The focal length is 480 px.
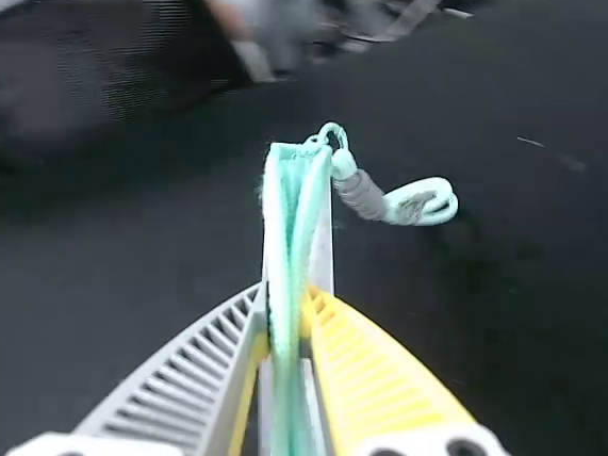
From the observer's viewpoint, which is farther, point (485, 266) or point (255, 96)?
point (255, 96)

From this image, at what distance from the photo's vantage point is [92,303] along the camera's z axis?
33.1cm

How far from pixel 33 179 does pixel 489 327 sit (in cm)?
35.5

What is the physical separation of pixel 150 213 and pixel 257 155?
0.089 metres

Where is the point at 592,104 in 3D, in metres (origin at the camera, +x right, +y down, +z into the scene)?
(0.192, -0.082, 0.323)

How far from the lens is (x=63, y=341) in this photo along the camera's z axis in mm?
323

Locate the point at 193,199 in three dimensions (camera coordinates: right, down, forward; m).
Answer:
(-0.081, -0.021, 0.351)

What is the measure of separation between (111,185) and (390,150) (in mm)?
212

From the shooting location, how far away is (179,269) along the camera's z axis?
32.9 centimetres

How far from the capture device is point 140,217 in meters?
0.354

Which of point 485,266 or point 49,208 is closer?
point 485,266

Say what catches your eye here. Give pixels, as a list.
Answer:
- mint-green pouch (292, 247)

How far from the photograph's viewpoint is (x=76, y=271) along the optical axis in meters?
0.345

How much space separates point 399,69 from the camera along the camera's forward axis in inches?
14.37

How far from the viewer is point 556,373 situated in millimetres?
256

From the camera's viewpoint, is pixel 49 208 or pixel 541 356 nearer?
pixel 541 356

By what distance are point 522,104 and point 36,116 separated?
15.42 inches

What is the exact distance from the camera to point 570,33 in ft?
1.149
